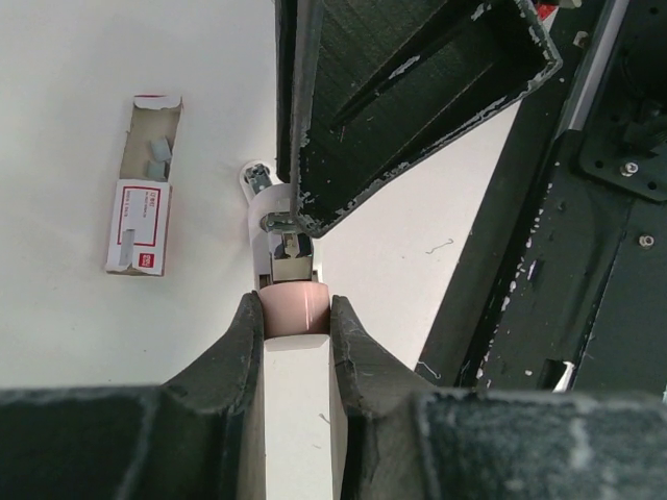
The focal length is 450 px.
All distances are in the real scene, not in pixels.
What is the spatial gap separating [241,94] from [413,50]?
259mm

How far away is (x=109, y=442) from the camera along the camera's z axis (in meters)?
0.03

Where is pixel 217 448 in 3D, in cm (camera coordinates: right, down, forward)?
(-1.3, 2.2, 5.0)

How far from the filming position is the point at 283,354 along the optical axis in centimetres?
31.1

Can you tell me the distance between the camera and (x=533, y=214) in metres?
0.34

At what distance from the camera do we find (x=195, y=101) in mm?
345

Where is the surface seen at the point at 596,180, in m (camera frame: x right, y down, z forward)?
(0.193, -0.051, 0.341)

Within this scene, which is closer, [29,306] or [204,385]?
[204,385]

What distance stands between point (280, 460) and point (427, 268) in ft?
0.55

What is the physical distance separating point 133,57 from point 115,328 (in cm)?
21.3

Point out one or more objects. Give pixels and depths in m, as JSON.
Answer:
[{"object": "small stapler", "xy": [292, 273], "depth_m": 0.146}, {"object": "staples", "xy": [156, 156], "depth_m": 0.330}]

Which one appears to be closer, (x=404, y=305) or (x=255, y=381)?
(x=255, y=381)

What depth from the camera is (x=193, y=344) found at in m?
0.31

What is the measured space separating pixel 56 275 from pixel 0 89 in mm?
161

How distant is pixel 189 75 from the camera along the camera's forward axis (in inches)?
13.74

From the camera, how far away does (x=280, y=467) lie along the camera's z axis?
29.6 centimetres

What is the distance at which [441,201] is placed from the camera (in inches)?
13.35
